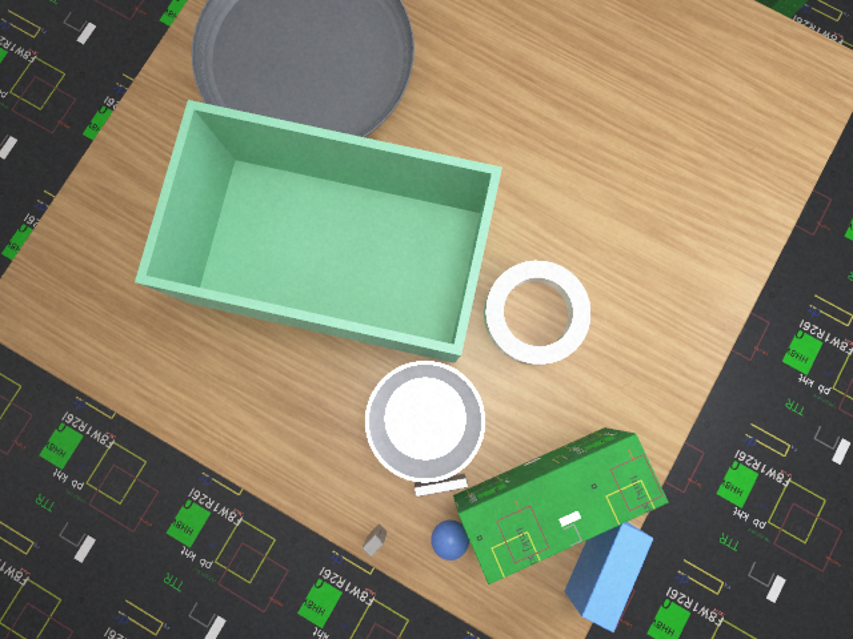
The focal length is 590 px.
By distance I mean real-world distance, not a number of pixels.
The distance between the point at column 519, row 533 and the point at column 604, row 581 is 4.0 inches.
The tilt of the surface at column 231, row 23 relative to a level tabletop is 0°.
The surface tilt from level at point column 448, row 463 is 79°.
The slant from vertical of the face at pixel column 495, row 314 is 90°.
